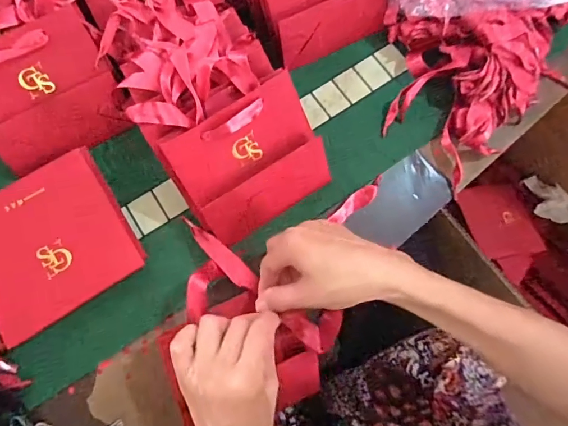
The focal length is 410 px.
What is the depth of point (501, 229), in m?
0.795
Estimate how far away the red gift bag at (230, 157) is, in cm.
40.5
